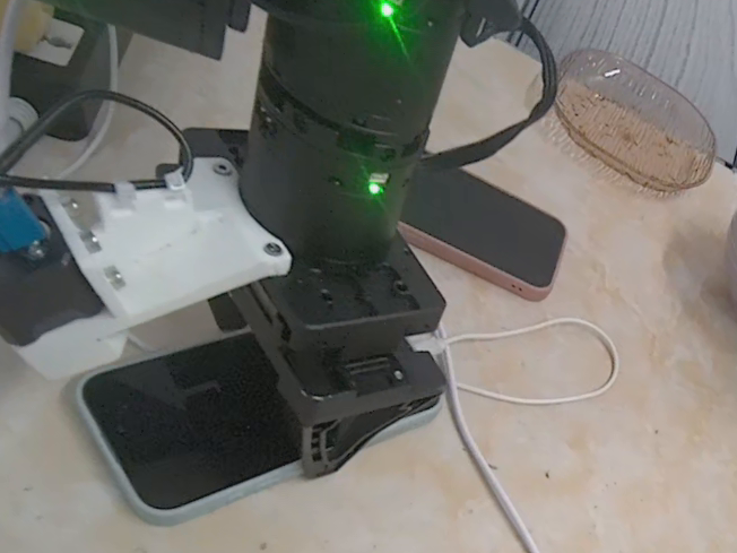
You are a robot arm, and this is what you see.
Determine whether pixel (x=419, y=519) is positioned farther from the camera than pixel (x=312, y=147).
Answer:
Yes.
Work out whether pixel (x=711, y=163) or pixel (x=296, y=208) is the more distant one.
Answer:
pixel (x=711, y=163)
I want to know how far pixel (x=657, y=277) is from the camera. In cm, please.
Answer:
50.5
